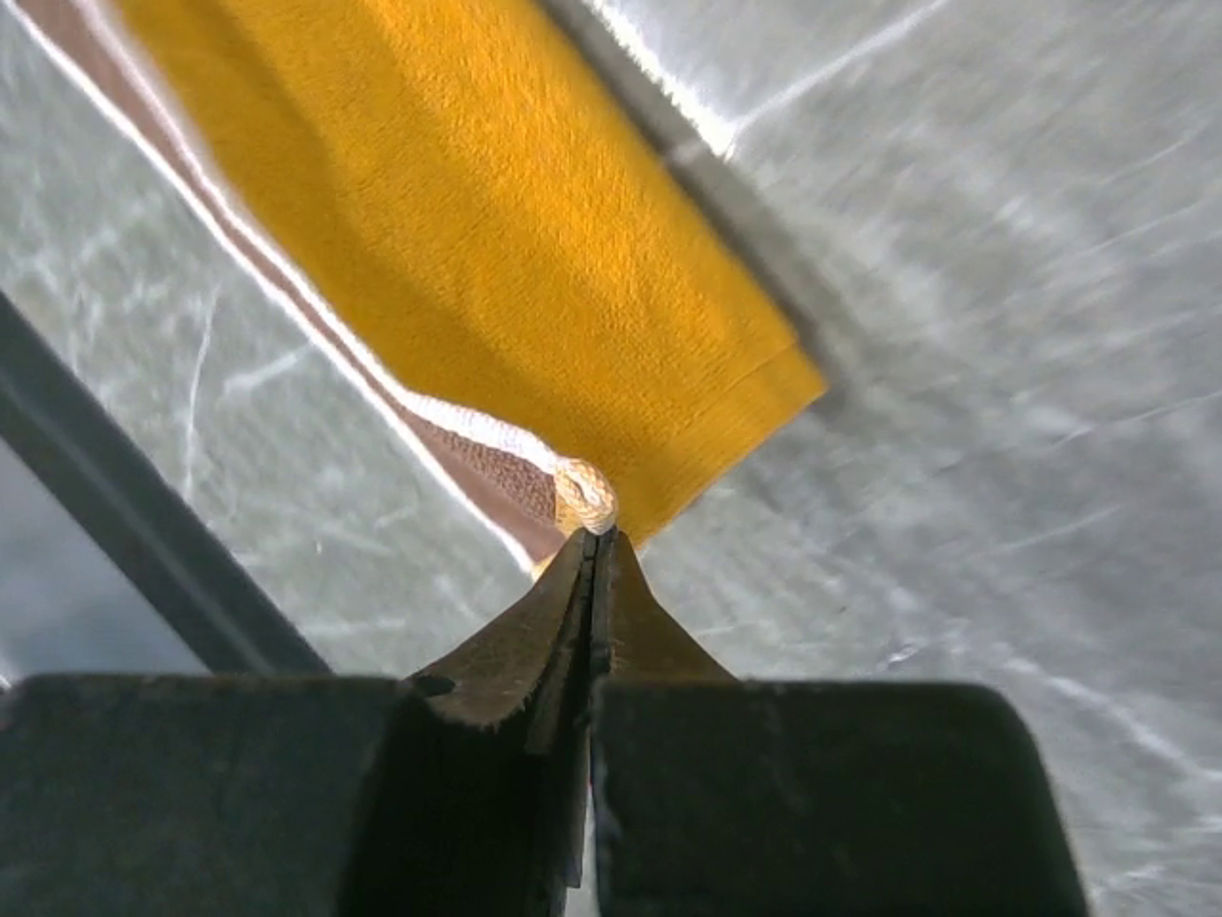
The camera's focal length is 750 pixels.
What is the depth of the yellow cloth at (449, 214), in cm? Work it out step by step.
Actual size ≈ 10.0 cm
Edges: (334, 308), (604, 89)
Size in the image = √((604 - 334)² + (308 - 89)²) = 348 px
Depth = focal length · actual size / size in the image = 750 · 10.0 / 348 = 21.6 cm
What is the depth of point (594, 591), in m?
0.109
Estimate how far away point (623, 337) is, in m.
0.198
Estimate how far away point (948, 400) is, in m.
0.183
